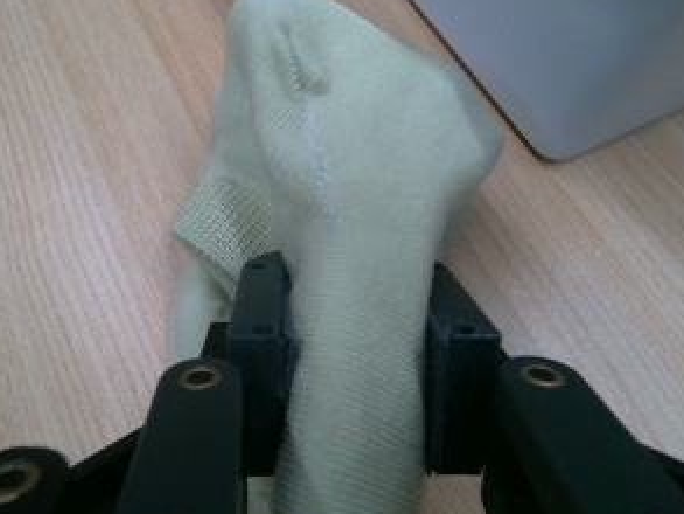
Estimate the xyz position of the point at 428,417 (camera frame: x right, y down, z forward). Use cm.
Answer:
(1.3, 2.4, 7.8)

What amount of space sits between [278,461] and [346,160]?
5.0 cm

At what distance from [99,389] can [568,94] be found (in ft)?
0.402

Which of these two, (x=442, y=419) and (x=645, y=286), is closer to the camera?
(x=442, y=419)

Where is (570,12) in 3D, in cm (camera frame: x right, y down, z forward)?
(4.4, -4.8, 10.3)

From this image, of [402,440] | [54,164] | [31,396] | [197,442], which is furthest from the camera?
[54,164]

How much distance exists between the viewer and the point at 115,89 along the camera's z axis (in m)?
0.141

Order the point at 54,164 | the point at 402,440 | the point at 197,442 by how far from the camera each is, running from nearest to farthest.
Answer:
the point at 197,442
the point at 402,440
the point at 54,164

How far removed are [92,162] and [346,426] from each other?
0.337 ft

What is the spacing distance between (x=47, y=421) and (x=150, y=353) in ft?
0.085

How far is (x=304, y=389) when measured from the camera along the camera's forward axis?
0.074m

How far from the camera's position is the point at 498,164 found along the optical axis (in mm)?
135

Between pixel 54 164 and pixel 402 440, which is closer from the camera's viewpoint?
pixel 402 440

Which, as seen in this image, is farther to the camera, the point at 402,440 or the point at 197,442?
the point at 402,440

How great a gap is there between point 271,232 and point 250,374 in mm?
34

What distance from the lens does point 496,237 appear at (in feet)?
0.418

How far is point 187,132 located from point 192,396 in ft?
0.307

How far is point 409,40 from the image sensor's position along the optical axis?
0.151 m

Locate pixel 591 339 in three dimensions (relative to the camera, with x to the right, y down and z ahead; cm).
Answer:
(5.6, 1.9, 11.9)

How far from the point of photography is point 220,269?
0.313ft

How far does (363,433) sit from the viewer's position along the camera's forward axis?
7.3 cm

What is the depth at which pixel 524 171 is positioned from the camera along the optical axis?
0.442ft

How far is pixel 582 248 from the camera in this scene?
12.7cm
